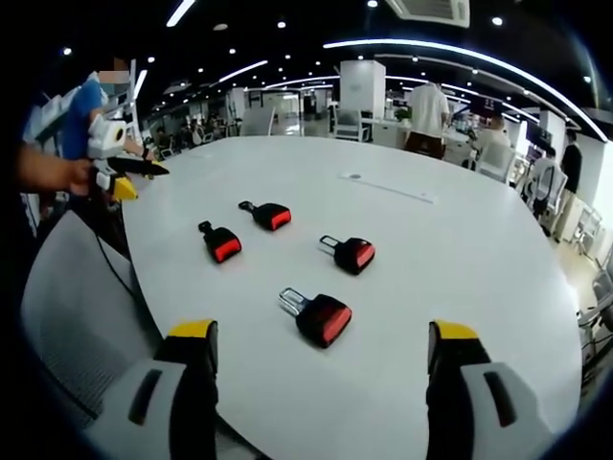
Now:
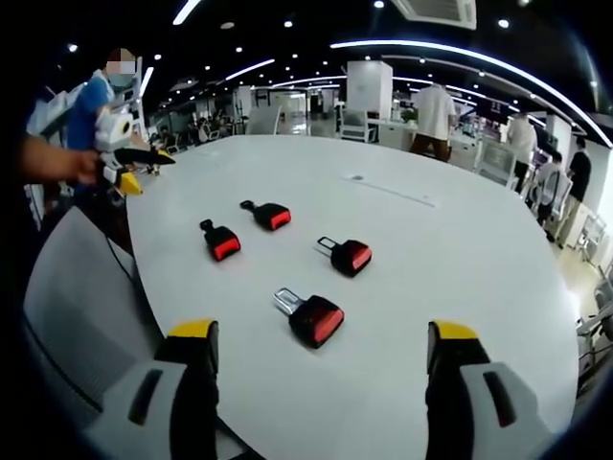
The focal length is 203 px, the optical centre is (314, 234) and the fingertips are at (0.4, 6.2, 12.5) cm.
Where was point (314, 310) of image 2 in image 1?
[322, 309]
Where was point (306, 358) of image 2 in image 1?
[313, 359]
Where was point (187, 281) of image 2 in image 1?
[187, 284]
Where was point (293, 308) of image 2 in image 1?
[299, 308]
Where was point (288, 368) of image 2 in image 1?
[296, 369]
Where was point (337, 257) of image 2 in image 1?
[340, 255]
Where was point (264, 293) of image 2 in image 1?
[269, 294]
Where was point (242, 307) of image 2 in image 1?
[246, 308]
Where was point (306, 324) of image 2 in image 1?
[314, 323]
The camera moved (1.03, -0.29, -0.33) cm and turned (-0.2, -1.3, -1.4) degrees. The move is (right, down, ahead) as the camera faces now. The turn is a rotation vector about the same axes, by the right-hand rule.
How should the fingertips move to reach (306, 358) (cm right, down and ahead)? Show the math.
Match in image 1: (313, 359)
Lens distortion: too large to triangulate
Depth by eye ≈ 18.8 cm
Right of the camera ≈ -0.8 cm
Down from the camera ≈ 13.3 cm
From the fingertips = (right, down, depth) - fingertips = (-0.8, 13.3, 18.8) - (0.4, 6.2, 12.5) = (-1.2, 7.1, 6.3) cm
If I closed now, would that point be between the fingertips? no
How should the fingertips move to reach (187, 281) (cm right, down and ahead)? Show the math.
Match in image 1: (187, 284)
Lens distortion: too large to triangulate
Depth by eye ≈ 27.3 cm
Right of the camera ≈ -20.5 cm
Down from the camera ≈ 7.5 cm
From the fingertips = (right, down, depth) - fingertips = (-20.5, 7.5, 27.3) - (0.4, 6.2, 12.5) = (-20.9, 1.3, 14.8) cm
If I closed now, would that point be between the fingertips? no
